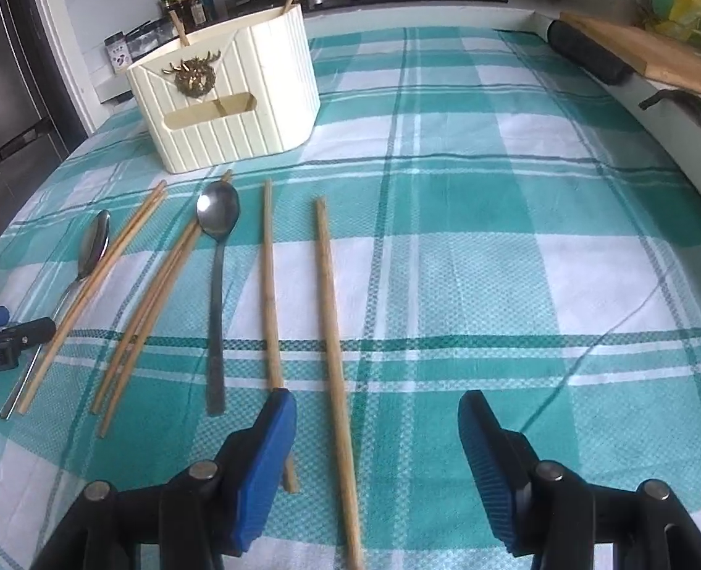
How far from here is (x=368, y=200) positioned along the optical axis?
0.865 feet

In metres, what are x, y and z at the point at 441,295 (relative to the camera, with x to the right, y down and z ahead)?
(0.048, 0.006, 0.197)

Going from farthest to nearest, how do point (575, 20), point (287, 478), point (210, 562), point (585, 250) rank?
point (575, 20), point (585, 250), point (287, 478), point (210, 562)

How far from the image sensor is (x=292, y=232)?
0.25 m

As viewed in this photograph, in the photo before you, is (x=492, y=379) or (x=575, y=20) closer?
(x=492, y=379)

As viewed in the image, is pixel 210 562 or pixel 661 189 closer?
pixel 210 562

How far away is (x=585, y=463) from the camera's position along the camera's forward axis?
0.410ft

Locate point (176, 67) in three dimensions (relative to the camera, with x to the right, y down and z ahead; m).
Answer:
(-0.152, -0.187, 0.263)

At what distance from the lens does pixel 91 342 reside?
0.713 ft

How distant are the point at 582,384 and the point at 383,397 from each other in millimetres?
95

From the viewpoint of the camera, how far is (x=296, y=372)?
18.2 cm

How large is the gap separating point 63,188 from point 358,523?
58.0 cm

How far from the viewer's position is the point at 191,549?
5.1 centimetres

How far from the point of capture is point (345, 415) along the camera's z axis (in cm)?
16.0

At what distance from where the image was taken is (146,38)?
758mm

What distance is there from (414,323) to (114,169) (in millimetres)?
440

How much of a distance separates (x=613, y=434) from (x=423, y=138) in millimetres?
273

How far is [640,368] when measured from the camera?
0.474 feet

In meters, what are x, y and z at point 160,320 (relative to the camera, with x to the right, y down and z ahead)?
(-0.123, 0.022, 0.222)

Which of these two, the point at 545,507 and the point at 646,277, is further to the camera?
the point at 646,277

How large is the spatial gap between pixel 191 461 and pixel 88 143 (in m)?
0.67

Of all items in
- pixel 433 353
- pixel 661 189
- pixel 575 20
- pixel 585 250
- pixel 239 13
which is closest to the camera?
pixel 433 353

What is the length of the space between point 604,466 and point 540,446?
0.03 meters
